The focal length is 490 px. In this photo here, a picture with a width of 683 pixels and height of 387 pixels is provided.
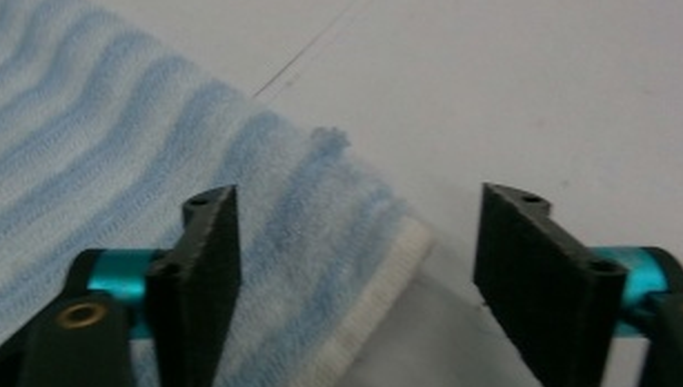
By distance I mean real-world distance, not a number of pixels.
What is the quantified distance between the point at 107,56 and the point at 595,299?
146 millimetres

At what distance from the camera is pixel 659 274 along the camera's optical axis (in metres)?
0.075

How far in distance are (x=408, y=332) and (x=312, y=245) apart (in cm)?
3.3

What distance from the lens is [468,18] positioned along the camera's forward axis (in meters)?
0.157

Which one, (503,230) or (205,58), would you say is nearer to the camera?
(503,230)

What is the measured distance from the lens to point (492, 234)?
91 mm

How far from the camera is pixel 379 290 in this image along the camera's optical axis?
0.089m

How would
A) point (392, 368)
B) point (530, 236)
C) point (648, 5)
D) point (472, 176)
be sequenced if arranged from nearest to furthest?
point (530, 236), point (392, 368), point (472, 176), point (648, 5)

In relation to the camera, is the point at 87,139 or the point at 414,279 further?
the point at 87,139

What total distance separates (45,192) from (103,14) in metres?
0.064

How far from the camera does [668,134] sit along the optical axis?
0.426 ft

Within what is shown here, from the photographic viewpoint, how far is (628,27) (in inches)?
5.87

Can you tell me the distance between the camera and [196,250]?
0.071 metres

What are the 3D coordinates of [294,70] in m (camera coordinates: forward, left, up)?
(0.152, 0.015, 0.039)

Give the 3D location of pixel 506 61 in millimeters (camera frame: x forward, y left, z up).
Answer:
(146, -48, 39)

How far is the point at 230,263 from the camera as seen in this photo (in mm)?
86

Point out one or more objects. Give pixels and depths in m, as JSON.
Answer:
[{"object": "towel", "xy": [5, 147], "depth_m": 0.145}]
